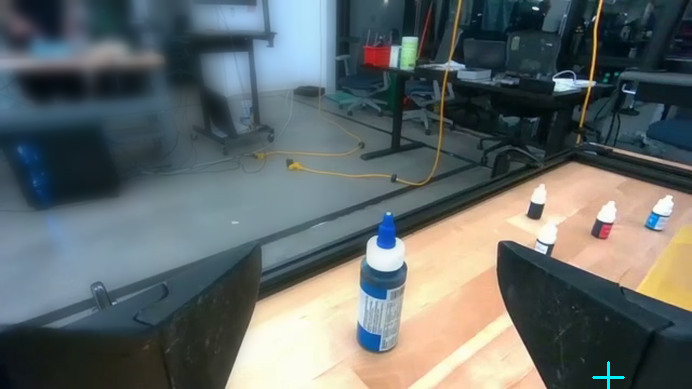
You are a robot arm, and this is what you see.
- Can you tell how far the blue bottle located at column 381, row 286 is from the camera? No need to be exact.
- Looks like 10 inches.
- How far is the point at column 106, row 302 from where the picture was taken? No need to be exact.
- 11 inches, roughly.
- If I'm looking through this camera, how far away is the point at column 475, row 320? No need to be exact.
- Maybe 12 inches.
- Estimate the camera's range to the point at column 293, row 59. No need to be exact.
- 179 inches from the camera.
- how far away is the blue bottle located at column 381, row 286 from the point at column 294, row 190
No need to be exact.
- Looks like 85 inches.
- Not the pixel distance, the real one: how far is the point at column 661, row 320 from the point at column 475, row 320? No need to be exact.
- It comes to 11 inches.
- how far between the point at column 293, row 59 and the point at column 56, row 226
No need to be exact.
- Best guess: 134 inches.
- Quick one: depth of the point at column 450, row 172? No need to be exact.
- 108 inches or so.
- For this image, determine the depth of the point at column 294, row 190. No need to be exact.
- The point at column 294, row 190 sits about 93 inches away.
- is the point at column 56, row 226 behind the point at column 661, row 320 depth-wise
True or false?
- True
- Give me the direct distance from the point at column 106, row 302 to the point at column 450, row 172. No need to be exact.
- Straight line: 105 inches.
